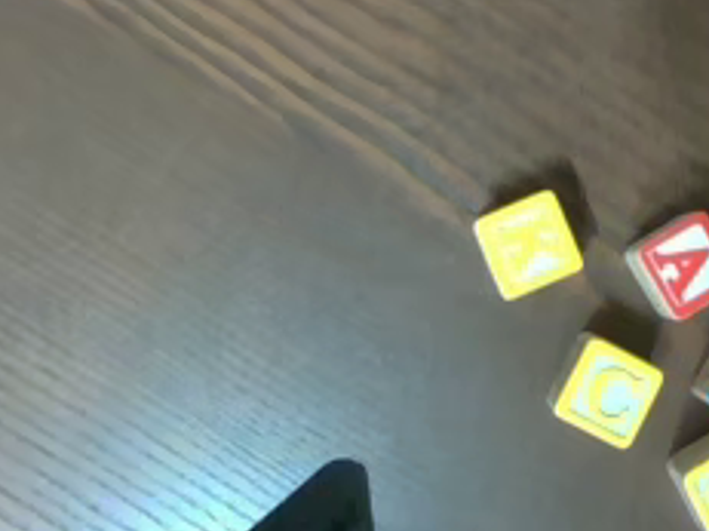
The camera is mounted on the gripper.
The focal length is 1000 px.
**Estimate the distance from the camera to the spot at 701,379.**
Approx. 35.2 cm.

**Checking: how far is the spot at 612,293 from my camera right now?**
Approx. 37.1 cm.

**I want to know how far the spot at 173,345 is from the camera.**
Approx. 38.8 cm.

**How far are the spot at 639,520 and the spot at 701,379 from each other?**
Approx. 6.0 cm.

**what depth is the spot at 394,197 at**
Approx. 37.9 cm.

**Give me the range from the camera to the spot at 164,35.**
Approx. 38.8 cm.

